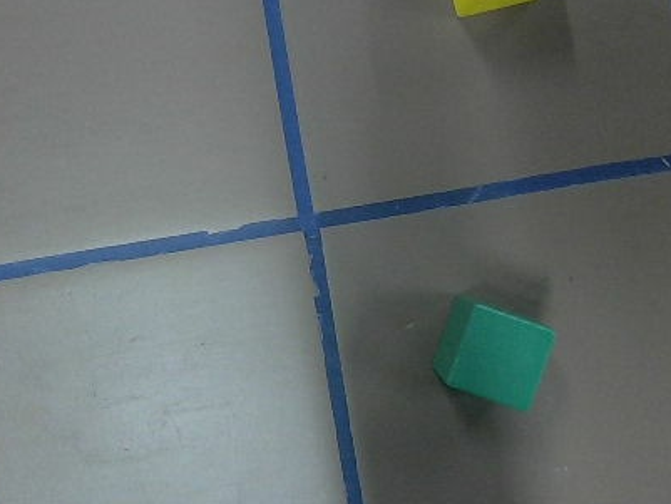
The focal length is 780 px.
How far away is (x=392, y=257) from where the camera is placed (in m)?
0.48

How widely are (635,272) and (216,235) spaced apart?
25.8 cm

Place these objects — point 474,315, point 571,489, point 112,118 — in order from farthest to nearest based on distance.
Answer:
point 571,489, point 112,118, point 474,315

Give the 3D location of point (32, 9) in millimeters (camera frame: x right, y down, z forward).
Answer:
(-184, -148, 461)

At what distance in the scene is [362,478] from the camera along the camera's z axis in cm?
49.1

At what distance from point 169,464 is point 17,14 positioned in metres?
0.29

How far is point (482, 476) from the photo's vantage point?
1.625ft

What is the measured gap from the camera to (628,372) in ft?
1.63

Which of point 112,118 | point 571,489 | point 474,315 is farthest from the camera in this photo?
point 571,489

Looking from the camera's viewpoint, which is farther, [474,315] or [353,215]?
[353,215]

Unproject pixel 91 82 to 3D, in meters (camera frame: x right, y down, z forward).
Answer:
(-0.149, -0.104, 0.466)

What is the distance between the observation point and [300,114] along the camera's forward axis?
474mm

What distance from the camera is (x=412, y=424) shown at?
0.49 meters

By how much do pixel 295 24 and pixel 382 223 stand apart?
132 millimetres

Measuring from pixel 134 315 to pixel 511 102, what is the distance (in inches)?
10.46

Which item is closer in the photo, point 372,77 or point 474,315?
point 474,315

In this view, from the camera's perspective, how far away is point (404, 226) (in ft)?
1.58

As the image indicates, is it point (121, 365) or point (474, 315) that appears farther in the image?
point (121, 365)

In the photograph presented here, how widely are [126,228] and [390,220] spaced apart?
163 millimetres

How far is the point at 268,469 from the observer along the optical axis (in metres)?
0.49

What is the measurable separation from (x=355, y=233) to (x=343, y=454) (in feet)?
0.46

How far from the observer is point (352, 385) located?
1.598ft

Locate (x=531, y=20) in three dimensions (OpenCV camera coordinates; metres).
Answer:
(0.118, -0.140, 0.479)
